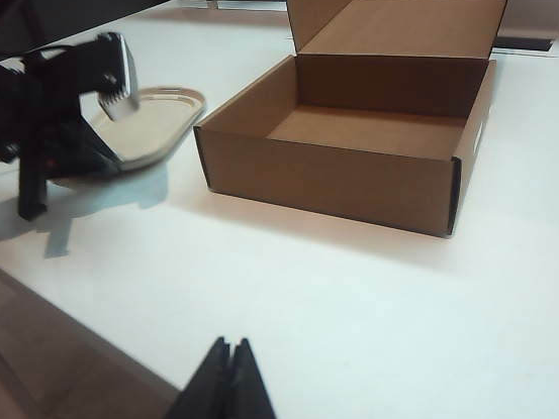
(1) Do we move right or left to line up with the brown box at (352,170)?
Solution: Right.
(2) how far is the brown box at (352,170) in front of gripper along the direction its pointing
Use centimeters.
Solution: Around 21.3 cm.
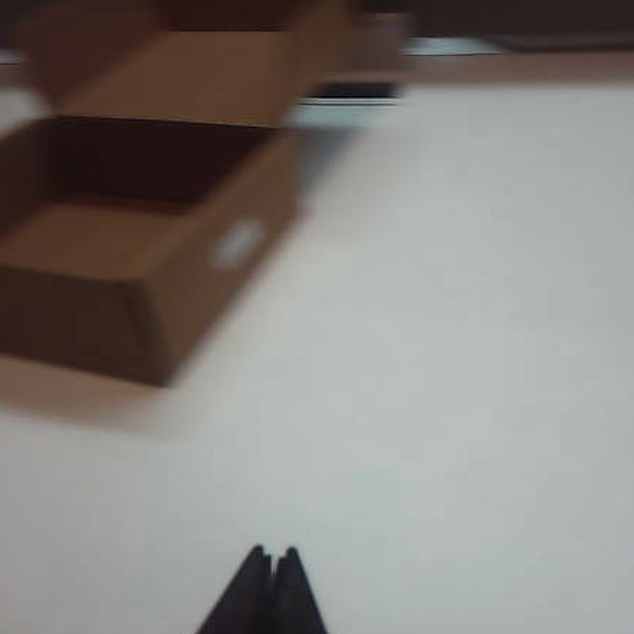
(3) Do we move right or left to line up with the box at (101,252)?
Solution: Left.
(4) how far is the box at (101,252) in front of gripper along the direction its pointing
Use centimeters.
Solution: Around 32.3 cm.
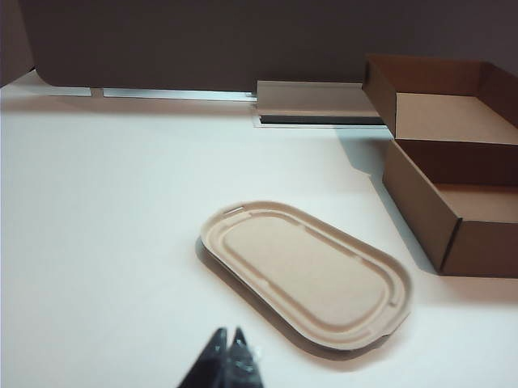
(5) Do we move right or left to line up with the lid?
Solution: Right.
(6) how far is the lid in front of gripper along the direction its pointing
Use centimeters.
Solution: Around 18.5 cm.
